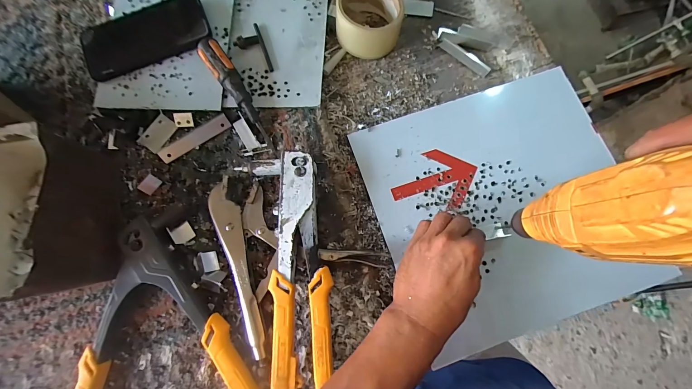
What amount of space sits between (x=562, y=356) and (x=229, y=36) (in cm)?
144.5

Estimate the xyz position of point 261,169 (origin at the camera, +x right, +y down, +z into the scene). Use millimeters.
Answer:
(-97, -29, 360)

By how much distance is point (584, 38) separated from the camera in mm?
1613

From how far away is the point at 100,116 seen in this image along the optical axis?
0.405 metres

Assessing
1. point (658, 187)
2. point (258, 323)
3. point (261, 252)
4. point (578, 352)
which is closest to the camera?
point (658, 187)

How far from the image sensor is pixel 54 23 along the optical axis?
45.8 centimetres

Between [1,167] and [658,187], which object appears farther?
[1,167]

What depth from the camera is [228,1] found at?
442 mm

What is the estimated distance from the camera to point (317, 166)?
1.230 feet

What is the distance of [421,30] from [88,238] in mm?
479

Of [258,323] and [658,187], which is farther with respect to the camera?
[258,323]

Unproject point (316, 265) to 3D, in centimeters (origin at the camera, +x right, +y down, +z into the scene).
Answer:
(-3.1, 7.5, 32.8)

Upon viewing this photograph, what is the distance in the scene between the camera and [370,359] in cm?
25.7

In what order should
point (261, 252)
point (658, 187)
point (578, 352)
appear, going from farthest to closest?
1. point (578, 352)
2. point (261, 252)
3. point (658, 187)

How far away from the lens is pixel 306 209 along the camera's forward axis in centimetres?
33.5

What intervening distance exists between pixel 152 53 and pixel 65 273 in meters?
0.291

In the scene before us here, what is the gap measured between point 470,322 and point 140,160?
446 mm

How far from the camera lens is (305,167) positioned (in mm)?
347

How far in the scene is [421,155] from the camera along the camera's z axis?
1.276 feet

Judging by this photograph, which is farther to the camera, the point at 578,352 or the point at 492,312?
the point at 578,352

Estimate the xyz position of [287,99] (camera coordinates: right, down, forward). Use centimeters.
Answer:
(-7.5, -12.3, 40.4)

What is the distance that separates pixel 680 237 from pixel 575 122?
12.39 inches

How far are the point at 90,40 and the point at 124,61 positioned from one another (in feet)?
0.196
